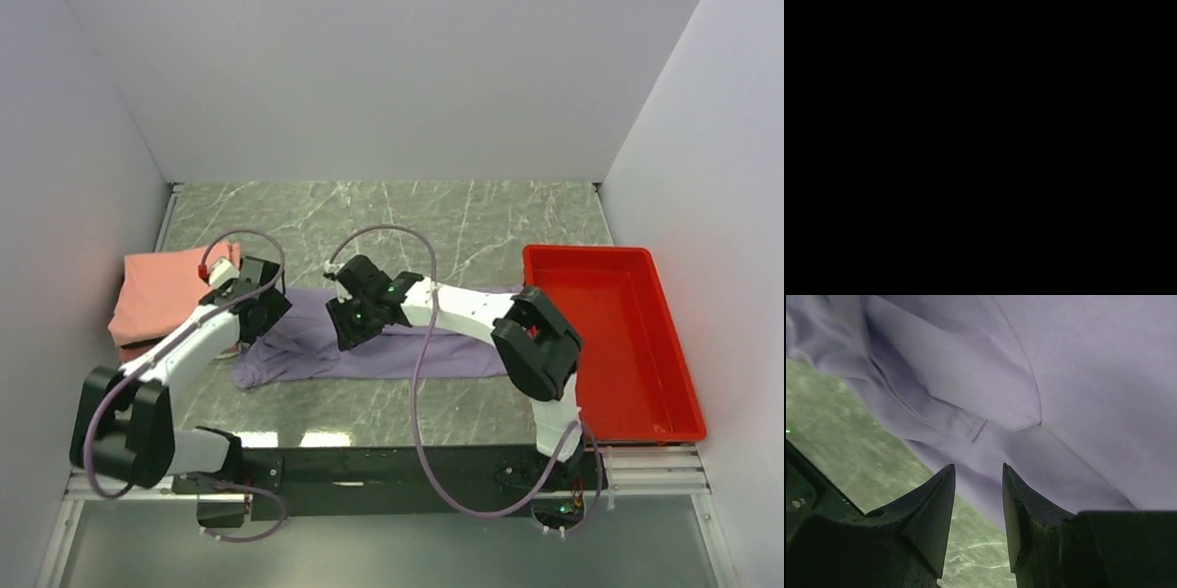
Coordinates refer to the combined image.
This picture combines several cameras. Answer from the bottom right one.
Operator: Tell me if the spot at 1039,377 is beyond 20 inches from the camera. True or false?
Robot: false
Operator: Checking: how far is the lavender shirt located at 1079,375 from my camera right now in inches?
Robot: 6.1
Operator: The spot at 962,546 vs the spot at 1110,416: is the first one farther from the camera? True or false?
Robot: true
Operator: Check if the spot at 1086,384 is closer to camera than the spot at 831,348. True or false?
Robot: true
